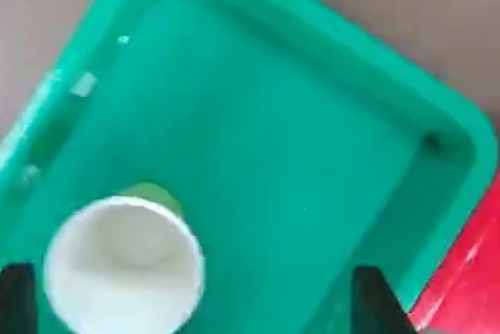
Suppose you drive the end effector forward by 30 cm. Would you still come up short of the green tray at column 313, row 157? nope
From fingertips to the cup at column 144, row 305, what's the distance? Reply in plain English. The distance separating the cup at column 144, row 305 from the fingertips is 12.2 cm.
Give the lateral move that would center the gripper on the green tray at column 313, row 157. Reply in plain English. Seen from the wrist camera, the green tray at column 313, row 157 is offset from the fingertips by 6.3 cm to the right.
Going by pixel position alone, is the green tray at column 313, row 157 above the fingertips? Yep.
